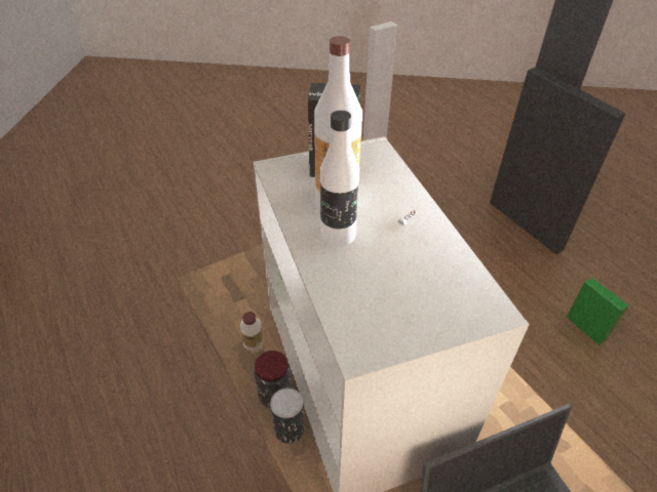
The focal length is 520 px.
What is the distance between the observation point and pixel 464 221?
2850 millimetres

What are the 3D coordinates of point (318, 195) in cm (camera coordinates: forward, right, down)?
(93.0, -1.7, -9.0)

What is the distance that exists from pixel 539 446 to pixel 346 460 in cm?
40.2

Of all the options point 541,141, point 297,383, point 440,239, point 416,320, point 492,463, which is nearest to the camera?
point 416,320

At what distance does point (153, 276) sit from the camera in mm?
2553

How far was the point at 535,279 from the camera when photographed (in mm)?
2553

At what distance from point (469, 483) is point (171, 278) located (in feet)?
6.185

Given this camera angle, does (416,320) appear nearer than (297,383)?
Yes

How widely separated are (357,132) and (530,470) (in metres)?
0.772

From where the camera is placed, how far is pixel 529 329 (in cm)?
233.8

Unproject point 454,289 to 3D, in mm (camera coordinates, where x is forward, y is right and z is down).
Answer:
(815, 196, 68)

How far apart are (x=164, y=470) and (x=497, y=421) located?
1.274 m

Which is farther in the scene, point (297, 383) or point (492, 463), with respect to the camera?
point (297, 383)

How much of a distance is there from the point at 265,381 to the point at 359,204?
43.4cm

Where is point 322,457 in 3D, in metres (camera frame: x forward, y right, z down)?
(1.092, -0.012, 0.442)

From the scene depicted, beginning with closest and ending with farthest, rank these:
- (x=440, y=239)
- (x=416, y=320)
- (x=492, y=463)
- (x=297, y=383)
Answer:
(x=416, y=320), (x=440, y=239), (x=492, y=463), (x=297, y=383)

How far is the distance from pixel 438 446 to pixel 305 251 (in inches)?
17.96

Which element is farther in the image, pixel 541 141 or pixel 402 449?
pixel 541 141

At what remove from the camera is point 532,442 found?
993 millimetres

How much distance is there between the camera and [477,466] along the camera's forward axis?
96.4 cm

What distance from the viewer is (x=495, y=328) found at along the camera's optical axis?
0.762 meters

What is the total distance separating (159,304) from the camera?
2.426m

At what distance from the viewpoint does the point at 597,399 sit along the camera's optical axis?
2.095m
